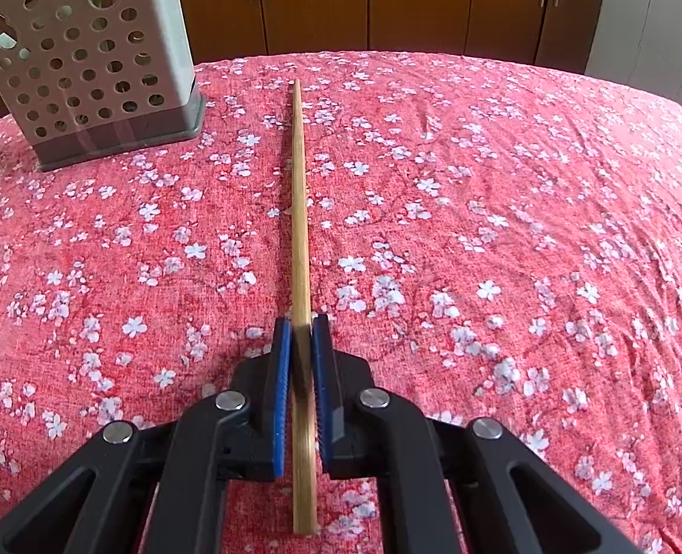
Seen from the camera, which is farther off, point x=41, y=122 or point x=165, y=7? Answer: Point x=41, y=122
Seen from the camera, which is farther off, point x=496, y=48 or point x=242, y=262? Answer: Point x=496, y=48
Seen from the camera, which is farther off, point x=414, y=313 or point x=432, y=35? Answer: Point x=432, y=35
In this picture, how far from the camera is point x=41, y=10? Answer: 10.0 cm
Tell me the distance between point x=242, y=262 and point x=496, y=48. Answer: 156.0 cm
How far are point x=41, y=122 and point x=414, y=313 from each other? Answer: 24.3 cm
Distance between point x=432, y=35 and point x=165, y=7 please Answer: 134.1 cm
